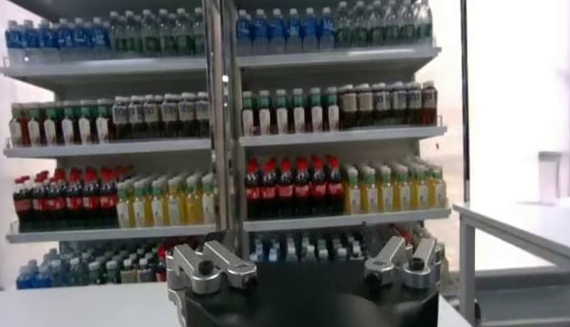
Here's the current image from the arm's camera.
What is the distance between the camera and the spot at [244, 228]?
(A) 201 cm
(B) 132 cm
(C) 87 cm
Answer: B
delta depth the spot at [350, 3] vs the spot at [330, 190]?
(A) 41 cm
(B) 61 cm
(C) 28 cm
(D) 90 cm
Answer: C
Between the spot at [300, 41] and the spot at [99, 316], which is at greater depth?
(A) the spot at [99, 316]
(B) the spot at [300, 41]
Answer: B
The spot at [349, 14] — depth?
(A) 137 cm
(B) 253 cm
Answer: A
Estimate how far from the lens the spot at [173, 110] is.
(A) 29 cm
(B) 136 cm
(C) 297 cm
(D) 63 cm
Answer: B
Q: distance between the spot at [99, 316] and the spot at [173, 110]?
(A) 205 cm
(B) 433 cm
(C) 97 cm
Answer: C
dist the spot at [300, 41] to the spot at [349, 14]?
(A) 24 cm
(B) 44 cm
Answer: A
